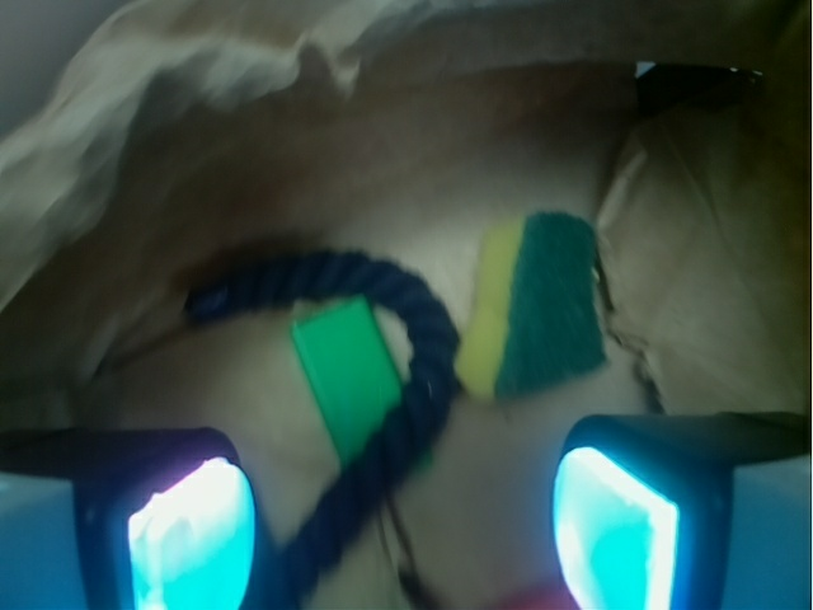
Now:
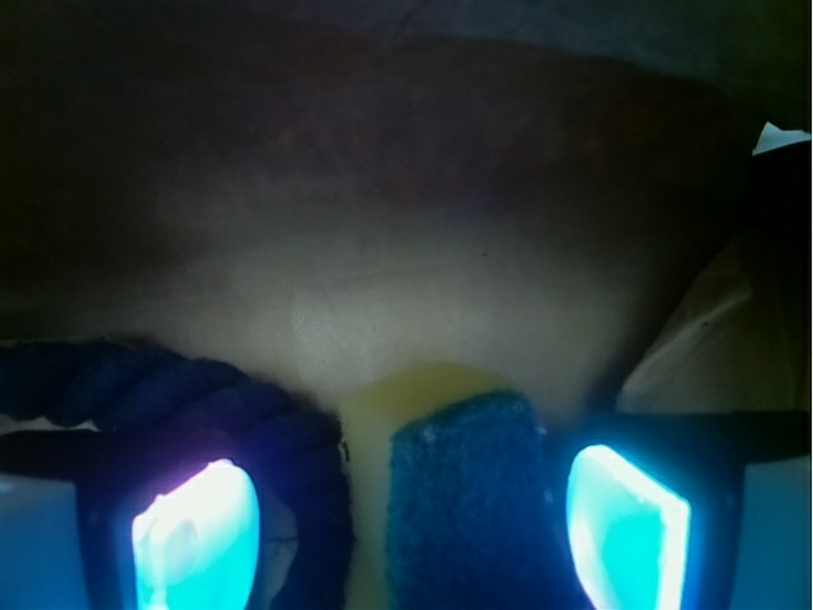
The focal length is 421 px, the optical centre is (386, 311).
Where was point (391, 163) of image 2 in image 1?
[427, 147]
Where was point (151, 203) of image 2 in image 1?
[290, 211]
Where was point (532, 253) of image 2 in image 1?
[523, 177]
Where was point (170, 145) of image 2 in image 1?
[304, 170]
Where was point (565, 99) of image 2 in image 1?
[517, 82]
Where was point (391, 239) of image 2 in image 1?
[436, 194]
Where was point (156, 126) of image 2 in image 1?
[298, 160]
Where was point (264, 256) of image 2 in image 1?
[361, 227]
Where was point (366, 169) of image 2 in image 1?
[413, 155]
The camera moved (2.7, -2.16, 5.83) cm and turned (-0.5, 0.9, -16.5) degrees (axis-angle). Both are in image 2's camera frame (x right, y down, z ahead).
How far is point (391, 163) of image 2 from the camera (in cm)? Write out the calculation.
Match in image 1: (427, 147)
Lens distortion: small
With the camera's turn undone = (427, 147) rotated by (0.5, -0.9, 16.5) degrees = (466, 161)
Shift in x = 466 - 391 = 75 px
Pixels from centre = 466 - 386 = 80 px
Depth = (focal length * move right - pixels from centre * move ahead) / shift = (421 * 2.7 - 80 * 5.83) / 75 = (1136.7 - 466.4) / 75 = 670.3 / 75 = 8.9 cm
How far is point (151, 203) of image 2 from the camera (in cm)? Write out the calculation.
Match in image 1: (290, 211)
Lens distortion: small
With the camera's turn undone = (290, 211) rotated by (0.5, -0.9, 16.5) degrees = (316, 183)
Shift in x = 316 - 151 = 165 px
Pixels from centre = 316 - 386 = -70 px
Depth = (focal length * move right - pixels from centre * move ahead) / shift = (421 * 2.7 - (-70) * 5.83) / 165 = (1136.7 - (-408.1)) / 165 = 1544.8 / 165 = 9.4 cm
